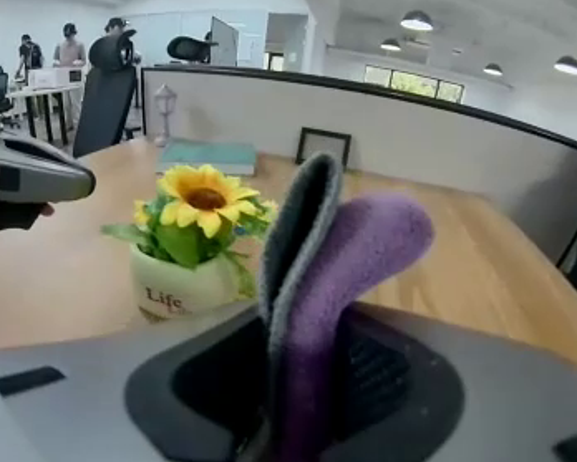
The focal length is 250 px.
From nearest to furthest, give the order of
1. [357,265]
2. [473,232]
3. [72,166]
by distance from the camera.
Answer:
[357,265], [72,166], [473,232]

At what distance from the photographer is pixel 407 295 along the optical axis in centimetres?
33.1

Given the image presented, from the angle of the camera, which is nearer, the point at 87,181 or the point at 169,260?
the point at 87,181

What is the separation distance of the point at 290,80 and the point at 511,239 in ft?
2.37

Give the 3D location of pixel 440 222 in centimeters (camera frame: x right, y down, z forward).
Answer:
(33.8, -0.7, 51.0)

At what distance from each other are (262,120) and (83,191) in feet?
2.08

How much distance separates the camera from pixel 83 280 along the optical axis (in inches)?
10.91

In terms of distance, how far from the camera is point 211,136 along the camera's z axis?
2.565 feet

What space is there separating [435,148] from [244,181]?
0.57 m

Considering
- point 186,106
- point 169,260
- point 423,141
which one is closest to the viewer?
point 169,260

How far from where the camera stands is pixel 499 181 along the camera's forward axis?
664mm

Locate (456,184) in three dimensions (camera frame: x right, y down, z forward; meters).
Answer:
(0.543, -0.129, 0.700)

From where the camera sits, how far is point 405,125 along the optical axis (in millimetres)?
641

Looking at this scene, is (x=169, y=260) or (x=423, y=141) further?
(x=423, y=141)

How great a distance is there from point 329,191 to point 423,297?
1.024ft

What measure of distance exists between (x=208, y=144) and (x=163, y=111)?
196 millimetres

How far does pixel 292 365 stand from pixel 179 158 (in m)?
0.58

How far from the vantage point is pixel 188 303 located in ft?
0.80

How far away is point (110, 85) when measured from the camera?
77.5 centimetres

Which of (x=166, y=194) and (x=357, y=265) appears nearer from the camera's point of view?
(x=357, y=265)

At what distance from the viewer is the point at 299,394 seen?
0.10 metres

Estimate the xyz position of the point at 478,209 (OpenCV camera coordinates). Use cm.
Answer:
(52.3, -3.7, 58.9)

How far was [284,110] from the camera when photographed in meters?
0.69
